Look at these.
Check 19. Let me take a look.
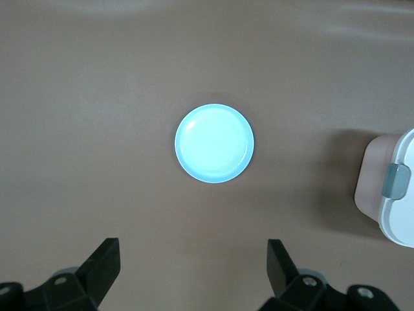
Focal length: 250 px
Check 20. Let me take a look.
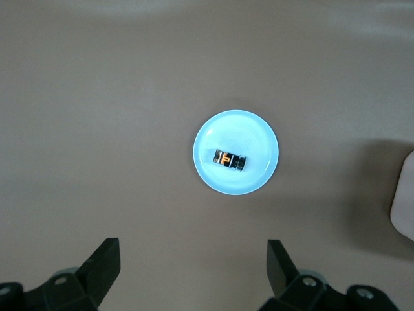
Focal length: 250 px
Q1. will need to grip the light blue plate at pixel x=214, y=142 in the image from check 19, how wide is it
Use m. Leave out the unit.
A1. 0.188

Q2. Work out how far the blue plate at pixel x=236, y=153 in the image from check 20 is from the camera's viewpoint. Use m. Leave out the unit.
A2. 0.562

